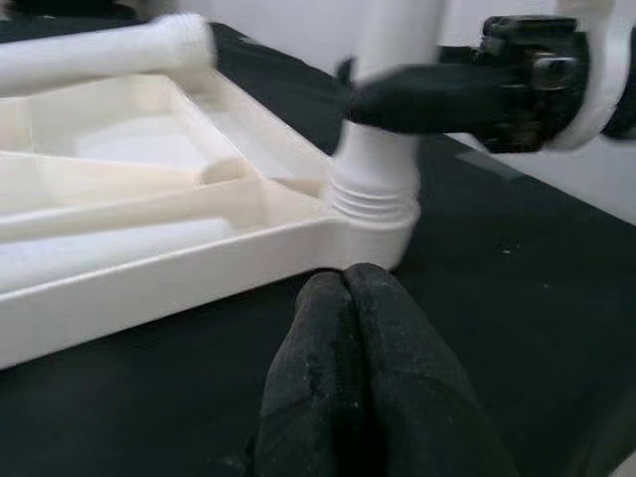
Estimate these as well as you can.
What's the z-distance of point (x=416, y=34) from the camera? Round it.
0.19 metres
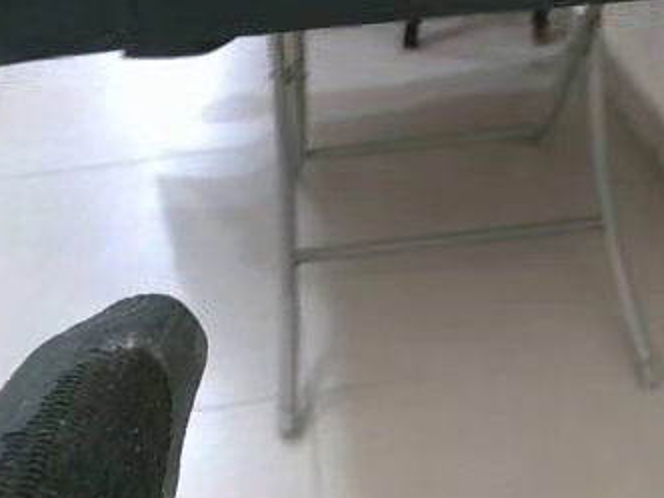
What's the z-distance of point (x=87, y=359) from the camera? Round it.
0.08 metres
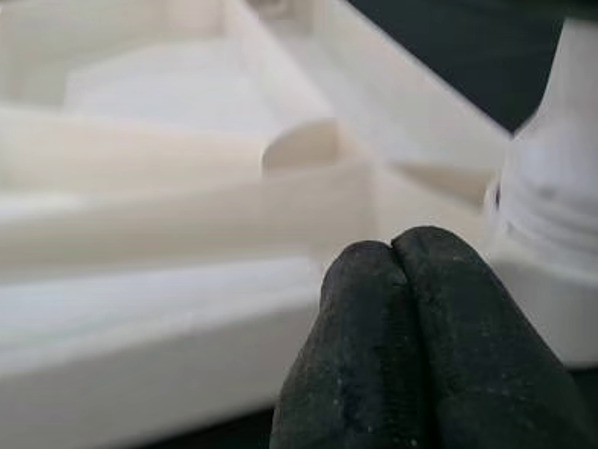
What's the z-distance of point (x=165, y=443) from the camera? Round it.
0.15 metres
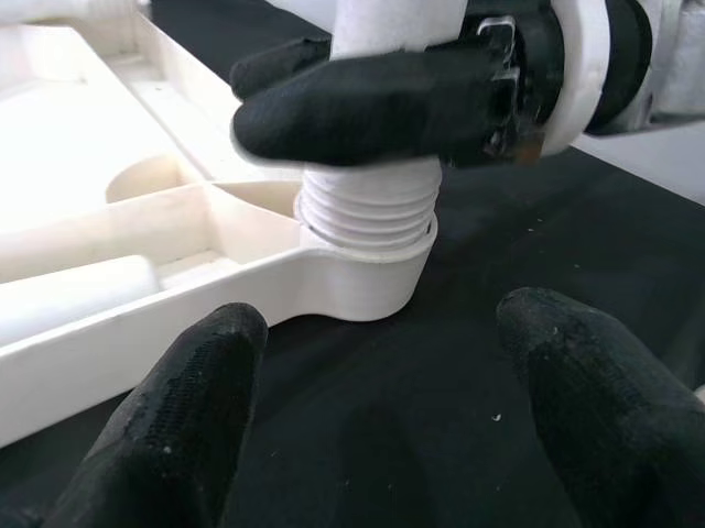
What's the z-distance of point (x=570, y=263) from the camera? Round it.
0.27 metres
